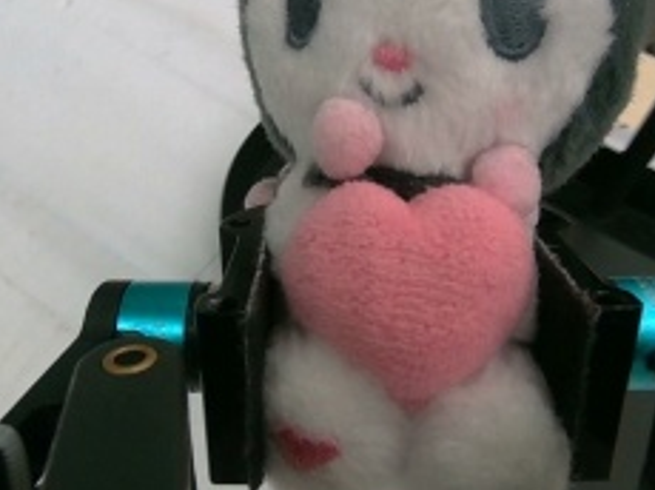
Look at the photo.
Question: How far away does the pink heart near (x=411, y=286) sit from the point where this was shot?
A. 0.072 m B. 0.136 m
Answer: A. 0.072 m

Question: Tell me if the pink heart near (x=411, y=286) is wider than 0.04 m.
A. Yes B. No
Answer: B. No

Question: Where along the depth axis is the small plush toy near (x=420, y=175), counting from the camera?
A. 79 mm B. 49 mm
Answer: A. 79 mm

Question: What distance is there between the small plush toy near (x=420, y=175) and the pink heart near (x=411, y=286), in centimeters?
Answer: 1.5 cm

